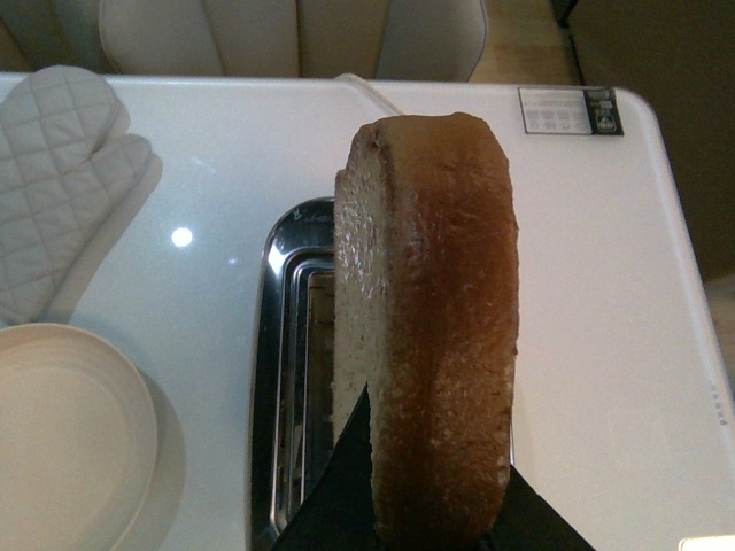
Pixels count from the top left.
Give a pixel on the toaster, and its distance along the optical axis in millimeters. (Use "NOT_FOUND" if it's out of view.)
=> (287, 366), 270 mm
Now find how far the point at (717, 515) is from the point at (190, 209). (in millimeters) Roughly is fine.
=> approximately 626 mm
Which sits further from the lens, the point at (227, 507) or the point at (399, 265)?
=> the point at (227, 507)
